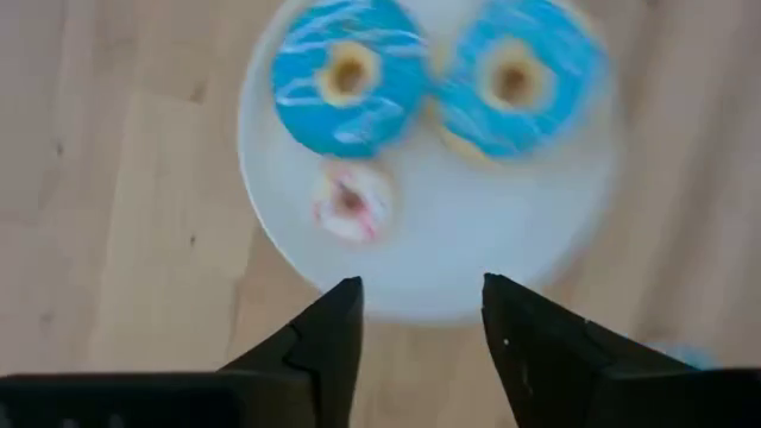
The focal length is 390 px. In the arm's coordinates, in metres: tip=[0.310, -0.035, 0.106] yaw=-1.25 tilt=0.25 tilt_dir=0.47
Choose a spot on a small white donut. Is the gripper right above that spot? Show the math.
Small white donut: at (352, 206)
Spot straight below the gripper: (409, 231)
Error right in the image ≈ -0.031 m
Error up in the image ≈ 0.015 m
Image right, in the arm's axes = (cos(yaw), sin(yaw)) = (cos(-1.25), sin(-1.25)) = (0.315, -0.949)
Image up, in the arm's axes = (-sin(yaw), cos(yaw)) = (0.949, 0.315)
Move = error right * image right + error up * image up = -0.031 * (0.315, -0.949) + 0.015 * (0.949, 0.315) = (0.004, 0.034) m
Target = tip + move = (0.310, -0.035) + (0.004, 0.034) = (0.314, -0.001) m
Distance to move = sqrt(0.004^2 + 0.034^2) = 0.034 m
Lined up (within 0.02 m)? 0.034 >= 0.02, so no
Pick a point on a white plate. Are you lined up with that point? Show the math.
White plate: at (501, 221)
Spot straight below the gripper: (409, 231)
Error right in the image ≈ 0.052 m
Error up in the image ≈ 0.006 m
Image right, in the arm's axes = (cos(yaw), sin(yaw)) = (cos(-1.25), sin(-1.25)) = (0.315, -0.949)
Image up, in the arm's axes = (-sin(yaw), cos(yaw)) = (0.949, 0.315)
Move = error right * image right + error up * image up = 0.052 * (0.315, -0.949) + 0.006 * (0.949, 0.315) = (0.022, -0.047) m
Target = tip + move = (0.310, -0.035) + (0.022, -0.047) = (0.332, -0.082) m
Distance to move = sqrt(0.022^2 + (-0.047)^2) = 0.052 m
Lined up (within 0.02 m)? 0.052 >= 0.02, so no
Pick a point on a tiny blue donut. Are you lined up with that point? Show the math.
Tiny blue donut: at (350, 64)
Spot straight below the gripper: (409, 231)
Error right in the image ≈ -0.029 m
Error up in the image ≈ 0.083 m
Image right, in the arm's axes = (cos(yaw), sin(yaw)) = (cos(-1.25), sin(-1.25)) = (0.315, -0.949)
Image up, in the arm's axes = (-sin(yaw), cos(yaw)) = (0.949, 0.315)
Move = error right * image right + error up * image up = -0.029 * (0.315, -0.949) + 0.083 * (0.949, 0.315) = (0.070, 0.054) m
Target = tip + move = (0.310, -0.035) + (0.070, 0.054) = (0.380, 0.019) m
Distance to move = sqrt(0.070^2 + 0.054^2) = 0.088 m
Lined up (within 0.02 m)? 0.088 >= 0.02, so no
